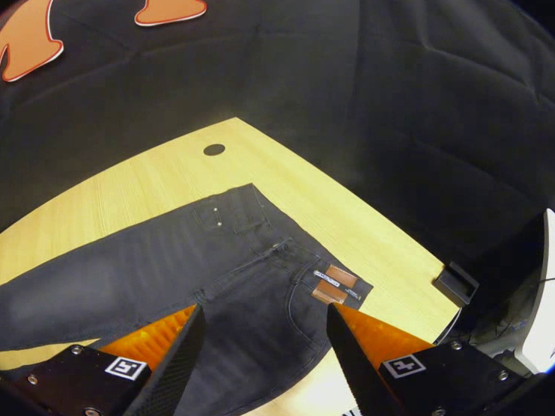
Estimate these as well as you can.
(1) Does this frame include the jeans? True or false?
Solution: true
